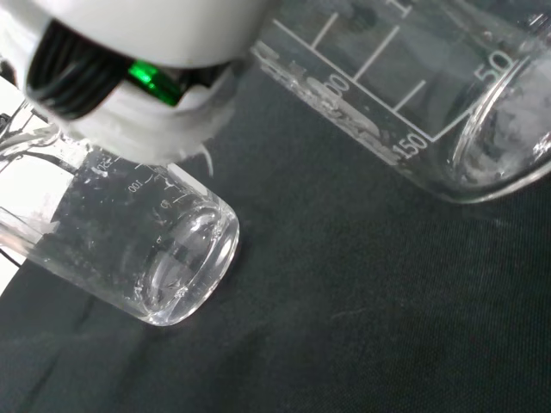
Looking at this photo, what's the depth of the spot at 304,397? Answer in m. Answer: around 0.148 meters
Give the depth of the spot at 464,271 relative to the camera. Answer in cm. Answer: around 13.5 centimeters
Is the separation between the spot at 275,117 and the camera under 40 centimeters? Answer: yes
